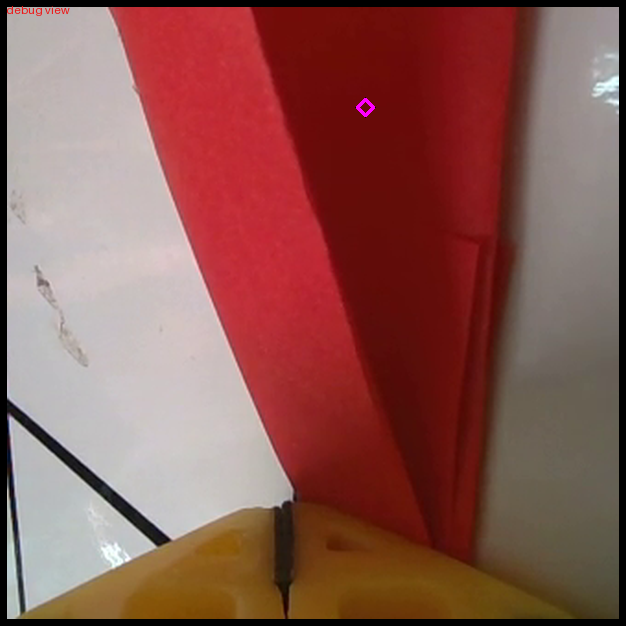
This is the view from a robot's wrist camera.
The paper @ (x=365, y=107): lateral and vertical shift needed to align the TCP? right: 0.6 cm, up: 5.7 cm
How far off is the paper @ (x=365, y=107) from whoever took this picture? about 6.5 cm
